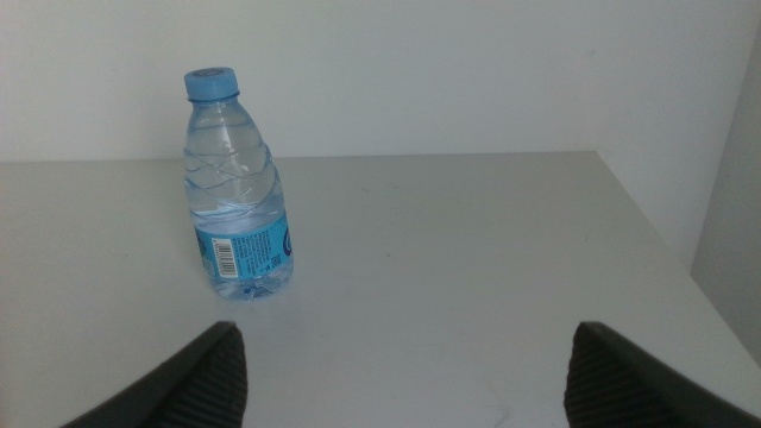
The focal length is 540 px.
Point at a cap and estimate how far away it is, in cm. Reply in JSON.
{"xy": [209, 82], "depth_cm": 33.3}
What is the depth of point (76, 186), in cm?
61.4
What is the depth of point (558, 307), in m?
0.383
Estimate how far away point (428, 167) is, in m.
0.618
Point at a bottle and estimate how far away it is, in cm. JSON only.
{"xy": [233, 189], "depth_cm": 36.3}
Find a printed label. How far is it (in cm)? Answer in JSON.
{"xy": [241, 256], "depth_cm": 38.4}
